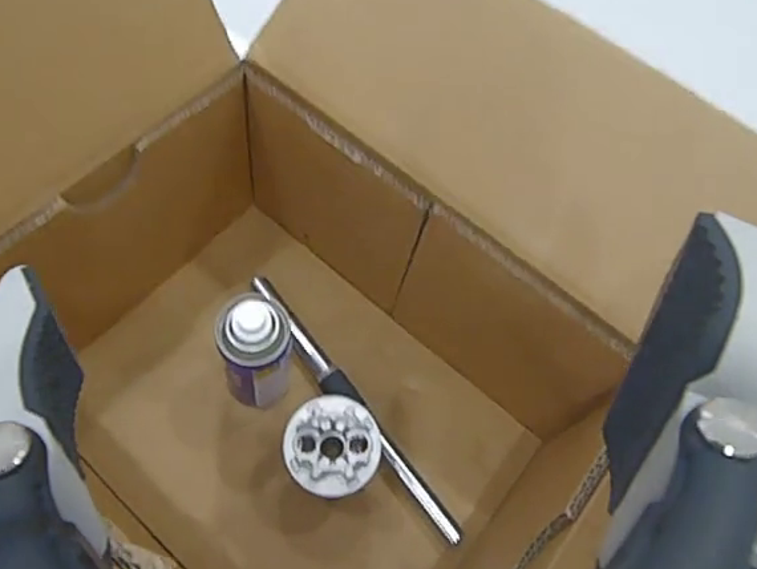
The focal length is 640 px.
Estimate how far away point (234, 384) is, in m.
0.400
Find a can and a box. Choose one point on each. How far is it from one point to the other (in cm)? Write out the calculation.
Can: pixel (252, 334), depth ≈ 35.7 cm
Box: pixel (465, 188), depth ≈ 35.7 cm
Gap in the image plane ≈ 14.3 cm
Depth gap = 35.7 - 35.7 = 0.0 cm
Distance = √(gap in the image plane² + depth gap²) = √(14.3² + 0.0²) = 14.3 cm
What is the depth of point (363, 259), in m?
0.460
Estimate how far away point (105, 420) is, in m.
0.427
